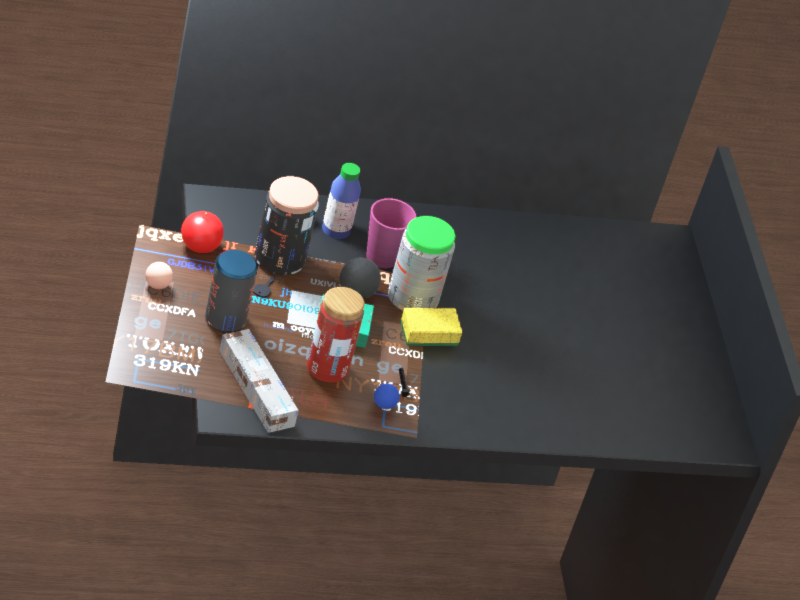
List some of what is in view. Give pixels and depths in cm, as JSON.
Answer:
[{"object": "ball", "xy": [386, 396], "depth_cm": 346.5}, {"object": "jar", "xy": [335, 334], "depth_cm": 343.2}]

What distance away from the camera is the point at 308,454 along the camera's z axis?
4.60m

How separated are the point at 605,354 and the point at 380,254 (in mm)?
400

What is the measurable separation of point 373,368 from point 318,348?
4.87 inches

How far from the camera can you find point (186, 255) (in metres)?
3.65

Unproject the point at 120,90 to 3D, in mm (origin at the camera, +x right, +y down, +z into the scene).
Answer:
(-667, -500, 5415)

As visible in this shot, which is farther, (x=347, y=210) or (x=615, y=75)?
(x=615, y=75)

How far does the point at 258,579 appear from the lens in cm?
441.1

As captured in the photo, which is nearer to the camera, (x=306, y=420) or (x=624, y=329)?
(x=306, y=420)

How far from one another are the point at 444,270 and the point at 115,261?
1.54 meters

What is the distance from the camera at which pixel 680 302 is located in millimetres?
3814

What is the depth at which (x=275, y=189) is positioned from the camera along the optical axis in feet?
11.77

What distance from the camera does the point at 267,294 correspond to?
362.1 centimetres

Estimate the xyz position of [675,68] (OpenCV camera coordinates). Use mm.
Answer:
(485, -408, 4001)

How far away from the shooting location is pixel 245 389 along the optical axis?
345.0cm

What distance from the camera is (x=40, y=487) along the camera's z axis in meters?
4.47

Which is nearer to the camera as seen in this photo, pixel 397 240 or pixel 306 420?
pixel 306 420

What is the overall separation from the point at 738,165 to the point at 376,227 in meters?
2.21
